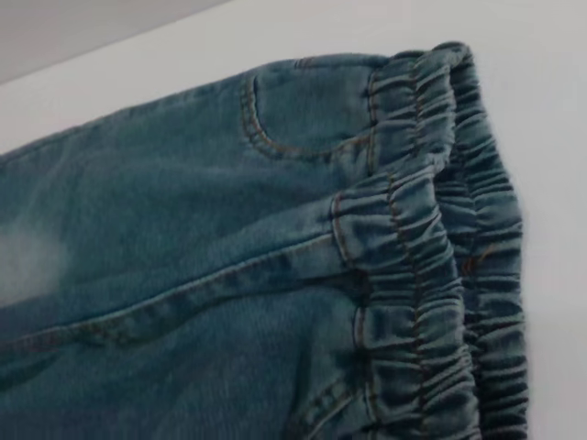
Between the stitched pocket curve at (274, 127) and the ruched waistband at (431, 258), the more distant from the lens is the stitched pocket curve.
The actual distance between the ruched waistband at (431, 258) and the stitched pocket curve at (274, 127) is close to 13.7 centimeters.
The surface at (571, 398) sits 20.0 centimeters from the camera.
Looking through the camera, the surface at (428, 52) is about 28.2 centimeters away.
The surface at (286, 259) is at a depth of 24.7 centimeters.
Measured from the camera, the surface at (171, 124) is 36.9 centimeters away.
